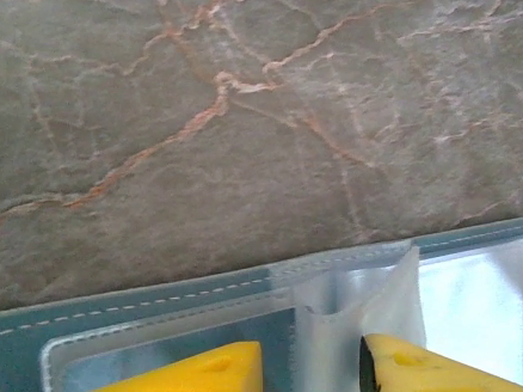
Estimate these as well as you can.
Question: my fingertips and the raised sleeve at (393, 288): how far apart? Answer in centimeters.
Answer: 4.0 centimeters.

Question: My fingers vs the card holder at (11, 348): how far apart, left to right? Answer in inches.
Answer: 2.2 inches to the left.

